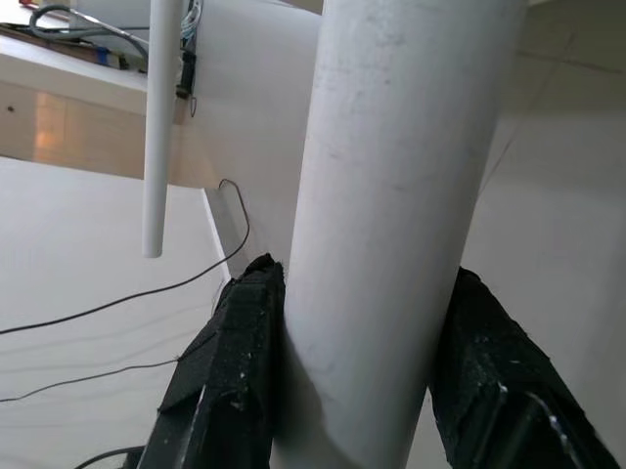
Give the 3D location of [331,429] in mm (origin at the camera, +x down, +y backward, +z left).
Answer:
(35, -72, -4)

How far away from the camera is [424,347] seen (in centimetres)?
7.3

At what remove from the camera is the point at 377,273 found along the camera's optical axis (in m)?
0.065

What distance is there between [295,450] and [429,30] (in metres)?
0.074

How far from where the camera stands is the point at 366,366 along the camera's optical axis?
7.0 centimetres

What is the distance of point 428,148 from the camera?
60mm

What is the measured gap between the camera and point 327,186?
6.7cm

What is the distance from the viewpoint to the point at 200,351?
6.7 cm

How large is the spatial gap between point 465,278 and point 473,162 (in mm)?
27

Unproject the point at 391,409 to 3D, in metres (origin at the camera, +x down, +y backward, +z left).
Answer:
(0.032, -0.072, -0.015)

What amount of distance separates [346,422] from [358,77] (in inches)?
2.30

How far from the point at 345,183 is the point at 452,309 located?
3.2 centimetres

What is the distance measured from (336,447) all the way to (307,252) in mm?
36

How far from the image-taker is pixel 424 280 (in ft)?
0.219

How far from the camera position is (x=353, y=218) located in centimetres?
6.5

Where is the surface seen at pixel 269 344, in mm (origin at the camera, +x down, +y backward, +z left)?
(18, -66, 7)

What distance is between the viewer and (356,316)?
0.068 metres

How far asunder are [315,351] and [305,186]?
0.029m
